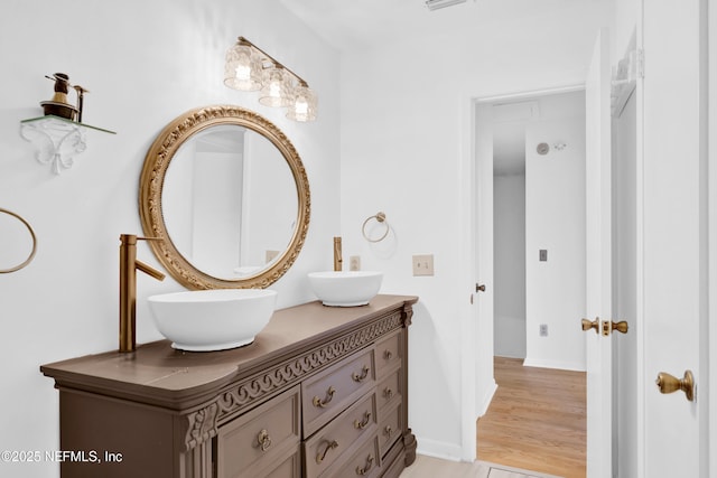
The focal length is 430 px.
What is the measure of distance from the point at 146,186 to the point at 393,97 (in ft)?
5.39

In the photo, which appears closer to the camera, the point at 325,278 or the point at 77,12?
the point at 77,12

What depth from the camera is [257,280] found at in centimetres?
192

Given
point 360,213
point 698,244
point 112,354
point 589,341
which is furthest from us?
point 360,213

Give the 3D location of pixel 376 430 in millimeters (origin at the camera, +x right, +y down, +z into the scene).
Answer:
(86, 896, 2002)

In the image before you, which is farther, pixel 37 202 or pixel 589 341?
pixel 589 341

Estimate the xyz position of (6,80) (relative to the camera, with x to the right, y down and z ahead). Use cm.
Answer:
(-89, -40, 108)

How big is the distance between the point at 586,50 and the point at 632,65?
33.9 inches

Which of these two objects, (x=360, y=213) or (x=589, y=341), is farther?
(x=360, y=213)

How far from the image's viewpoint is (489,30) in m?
2.38

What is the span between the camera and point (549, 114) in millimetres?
3916

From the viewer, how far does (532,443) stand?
101 inches

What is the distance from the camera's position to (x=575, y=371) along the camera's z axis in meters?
3.97

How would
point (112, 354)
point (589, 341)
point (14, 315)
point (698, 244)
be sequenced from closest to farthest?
point (698, 244) < point (14, 315) < point (112, 354) < point (589, 341)

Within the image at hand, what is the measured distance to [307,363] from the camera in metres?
1.48

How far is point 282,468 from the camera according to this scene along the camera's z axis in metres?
1.36

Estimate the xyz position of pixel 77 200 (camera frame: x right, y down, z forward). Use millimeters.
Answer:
(-806, -109, 1229)

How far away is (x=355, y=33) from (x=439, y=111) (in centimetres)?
67

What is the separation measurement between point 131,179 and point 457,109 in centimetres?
175

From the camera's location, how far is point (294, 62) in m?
2.27

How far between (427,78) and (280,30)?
882mm

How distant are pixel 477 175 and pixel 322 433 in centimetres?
205

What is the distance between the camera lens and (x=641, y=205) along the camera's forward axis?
1.32 metres
